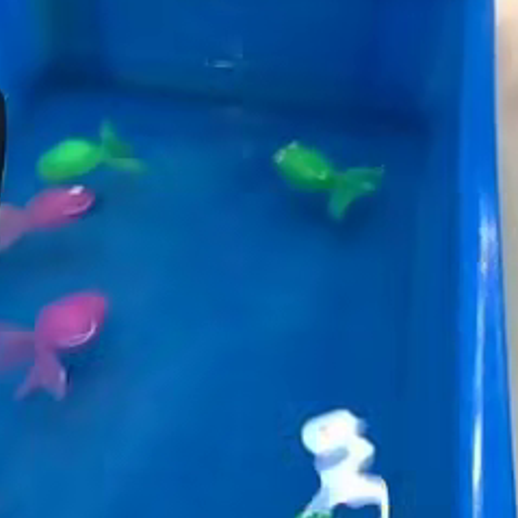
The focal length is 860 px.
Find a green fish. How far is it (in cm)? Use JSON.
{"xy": [302, 167], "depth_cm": 31.6}
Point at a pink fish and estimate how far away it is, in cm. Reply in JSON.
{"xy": [66, 326], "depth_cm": 25.9}
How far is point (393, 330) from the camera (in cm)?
26.4
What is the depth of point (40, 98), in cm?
35.9
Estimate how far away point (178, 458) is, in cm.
23.0
